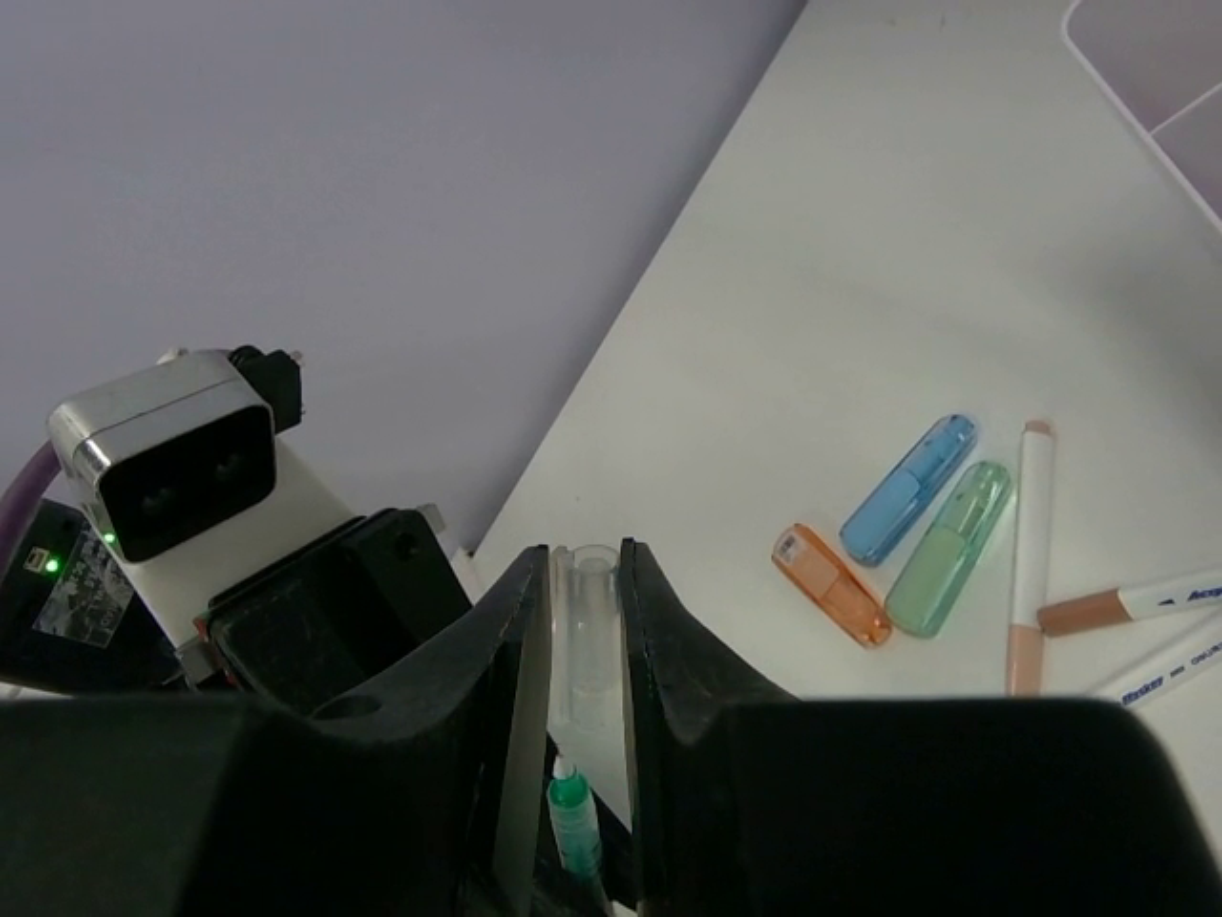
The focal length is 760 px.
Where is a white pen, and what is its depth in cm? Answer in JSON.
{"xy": [1024, 648], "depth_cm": 30.0}
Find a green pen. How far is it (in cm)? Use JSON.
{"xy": [923, 597], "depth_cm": 33.9}
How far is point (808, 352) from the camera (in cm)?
47.8
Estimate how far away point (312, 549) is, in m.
0.203
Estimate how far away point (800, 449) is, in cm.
45.0
